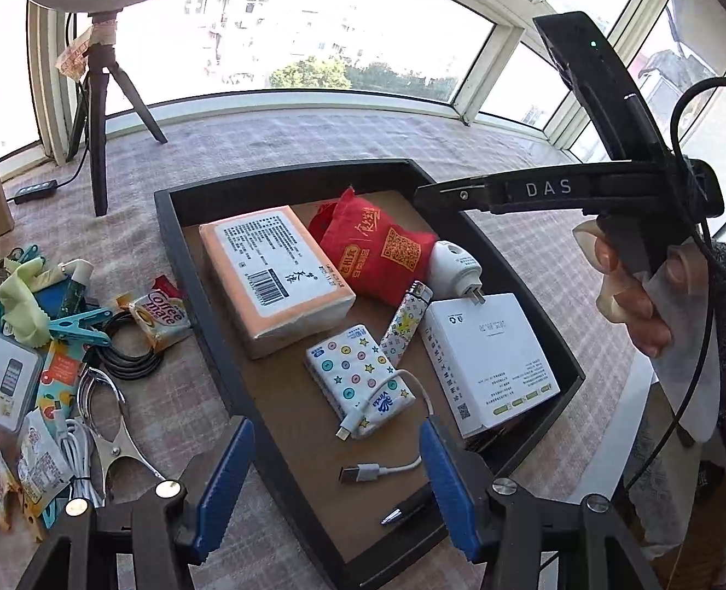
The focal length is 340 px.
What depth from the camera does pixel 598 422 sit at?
34.6cm

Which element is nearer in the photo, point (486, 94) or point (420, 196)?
point (420, 196)

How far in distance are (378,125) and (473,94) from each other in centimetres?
36.6

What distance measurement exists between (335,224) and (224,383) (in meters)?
0.182

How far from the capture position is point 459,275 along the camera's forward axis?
1.013 feet

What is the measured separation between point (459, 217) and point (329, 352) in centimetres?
24.7

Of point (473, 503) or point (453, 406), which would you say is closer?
point (473, 503)

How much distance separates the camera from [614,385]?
0.405 metres

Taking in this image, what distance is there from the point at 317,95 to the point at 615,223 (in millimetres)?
577

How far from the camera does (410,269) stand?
0.303 m

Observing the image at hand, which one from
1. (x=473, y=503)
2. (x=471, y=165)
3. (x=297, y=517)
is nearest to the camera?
(x=473, y=503)

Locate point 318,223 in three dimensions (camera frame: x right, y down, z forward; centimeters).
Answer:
(-4.2, -6.9, 31.8)

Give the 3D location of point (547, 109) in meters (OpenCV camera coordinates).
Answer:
(0.753, -0.769, 1.062)

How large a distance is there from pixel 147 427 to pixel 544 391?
344mm

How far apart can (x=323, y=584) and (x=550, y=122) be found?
1602 millimetres

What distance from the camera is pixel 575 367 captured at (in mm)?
309

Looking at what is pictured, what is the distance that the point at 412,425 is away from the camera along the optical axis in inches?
10.18

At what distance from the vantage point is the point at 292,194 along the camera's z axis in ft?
1.168

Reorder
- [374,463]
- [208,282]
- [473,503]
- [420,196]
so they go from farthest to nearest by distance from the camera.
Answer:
[208,282] → [374,463] → [420,196] → [473,503]

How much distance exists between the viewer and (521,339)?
31.3cm

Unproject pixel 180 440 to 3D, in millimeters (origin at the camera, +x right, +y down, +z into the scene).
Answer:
(-127, 99, 193)

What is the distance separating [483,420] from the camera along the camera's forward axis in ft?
0.795

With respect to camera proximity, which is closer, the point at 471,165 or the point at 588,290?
the point at 588,290
